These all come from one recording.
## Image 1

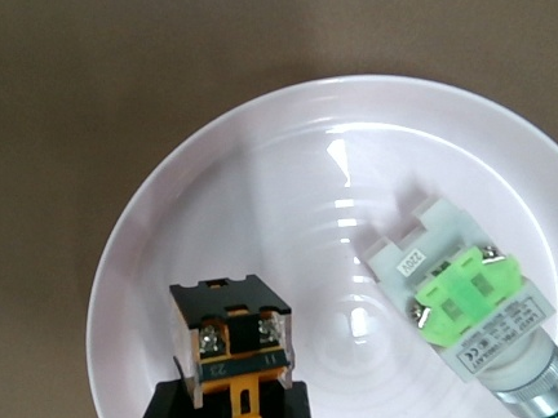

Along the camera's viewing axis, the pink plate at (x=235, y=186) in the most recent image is 0.169 meters out.
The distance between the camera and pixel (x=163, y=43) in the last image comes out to 0.166 meters.
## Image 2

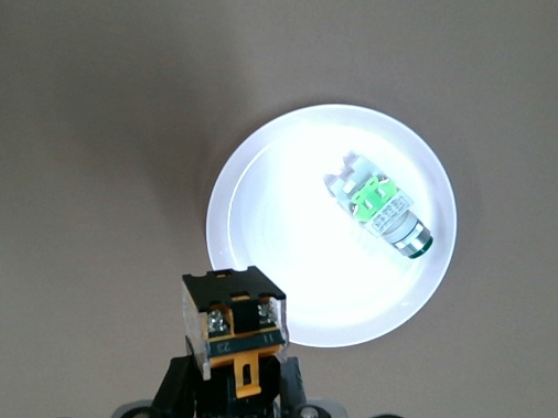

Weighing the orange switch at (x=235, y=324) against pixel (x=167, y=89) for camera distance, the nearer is the orange switch at (x=235, y=324).
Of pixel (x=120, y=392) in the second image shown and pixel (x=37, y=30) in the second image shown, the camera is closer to pixel (x=37, y=30) in the second image shown.
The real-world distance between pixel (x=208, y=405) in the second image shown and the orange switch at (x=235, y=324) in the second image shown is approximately 0.031 meters.
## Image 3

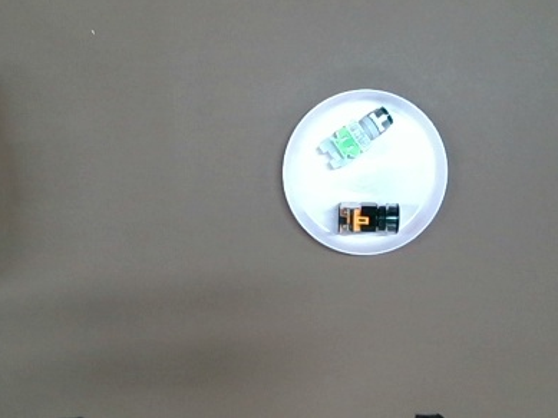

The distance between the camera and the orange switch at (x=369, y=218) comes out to 0.605 meters.
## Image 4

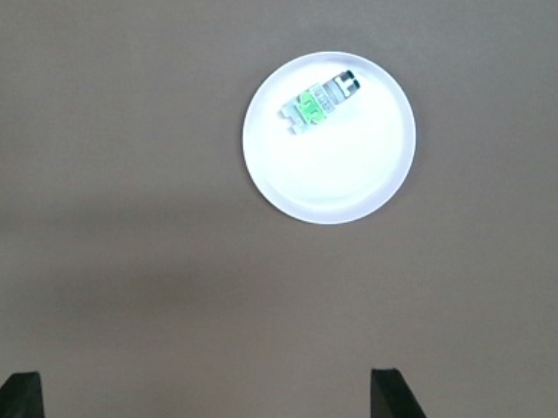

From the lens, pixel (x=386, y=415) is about 0.136 meters away.
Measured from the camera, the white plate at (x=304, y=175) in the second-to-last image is 0.633 meters away.
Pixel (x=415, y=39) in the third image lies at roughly 0.627 meters from the camera.
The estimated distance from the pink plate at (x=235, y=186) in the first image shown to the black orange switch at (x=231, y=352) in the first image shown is 0.061 meters.
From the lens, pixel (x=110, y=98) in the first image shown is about 0.168 meters away.
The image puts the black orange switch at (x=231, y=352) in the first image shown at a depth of 0.129 meters.
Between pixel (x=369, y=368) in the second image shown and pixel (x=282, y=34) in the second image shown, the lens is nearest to pixel (x=282, y=34) in the second image shown.
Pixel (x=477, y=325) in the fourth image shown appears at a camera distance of 0.653 meters.
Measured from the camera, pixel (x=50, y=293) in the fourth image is 0.628 meters away.
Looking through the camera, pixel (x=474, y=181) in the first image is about 0.171 meters away.
